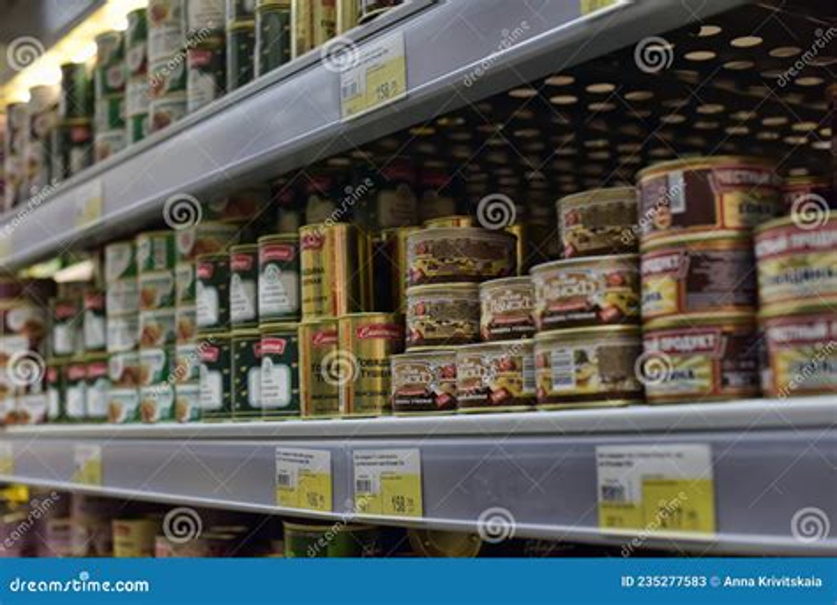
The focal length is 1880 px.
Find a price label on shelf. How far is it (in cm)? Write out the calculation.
Pixel: (656, 489)
Edges: (599, 482), (714, 496)
Span in pixels = sqrt((714 - 599)**2 + (496 - 482)**2) = 116 px
True span ~ 7.2 cm
Depth = focal length * true span / span in pixels = 1880 * 7.2 / 116 = 116.7 cm
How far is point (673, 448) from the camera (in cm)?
115.2
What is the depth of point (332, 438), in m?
1.538
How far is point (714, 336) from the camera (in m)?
1.178
